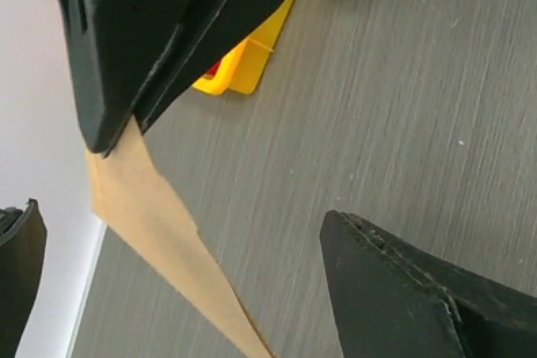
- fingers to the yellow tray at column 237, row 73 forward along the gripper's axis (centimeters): 31.4
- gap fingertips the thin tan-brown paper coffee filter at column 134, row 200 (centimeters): 2.5
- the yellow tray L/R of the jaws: right
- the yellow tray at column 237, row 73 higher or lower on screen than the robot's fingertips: higher
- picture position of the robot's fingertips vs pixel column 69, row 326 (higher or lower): higher
